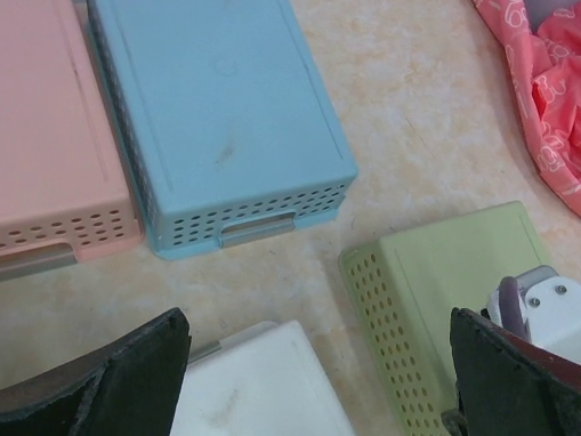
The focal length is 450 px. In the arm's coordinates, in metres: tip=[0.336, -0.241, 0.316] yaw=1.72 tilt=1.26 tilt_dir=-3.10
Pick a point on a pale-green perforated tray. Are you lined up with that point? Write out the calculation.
Pale-green perforated tray: pixel (406, 279)
Going straight down, the gripper lands at: (239, 386)
Offset right in the picture ≈ 0.148 m
Offset up in the picture ≈ 0.101 m
Picture right, in the arm's axes = (cos(yaw), sin(yaw)) = (cos(1.72), sin(1.72)) = (-0.149, 0.989)
Picture up, in the arm's axes = (-sin(yaw), cos(yaw)) = (-0.989, -0.149)
Move = offset right · picture right + offset up · picture up = 0.148 · (-0.149, 0.989) + 0.101 · (-0.989, -0.149) = (-0.122, 0.131) m
New position = tip + move = (0.336, -0.241) + (-0.122, 0.131) = (0.214, -0.110) m
Distance to move = √((-0.122)² + 0.131²) = 0.179 m
Lined up (within 0.02 m)? 0.179 ≥ 0.02, so no
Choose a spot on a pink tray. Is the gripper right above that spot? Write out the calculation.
Pink tray: pixel (39, 199)
Going straight down, the gripper lands at: (239, 386)
Offset right in the picture ≈ -0.162 m
Offset up in the picture ≈ 0.131 m
Picture right, in the arm's axes = (cos(yaw), sin(yaw)) = (cos(1.72), sin(1.72)) = (-0.149, 0.989)
Picture up, in the arm's axes = (-sin(yaw), cos(yaw)) = (-0.989, -0.149)
Move = offset right · picture right + offset up · picture up = -0.162 · (-0.149, 0.989) + 0.131 · (-0.989, -0.149) = (-0.105, -0.180) m
New position = tip + move = (0.336, -0.241) + (-0.105, -0.180) = (0.231, -0.421) m
Distance to move = √((-0.105)² + (-0.180)²) = 0.208 m
Lined up (within 0.02 m)? 0.208 ≥ 0.02, so no
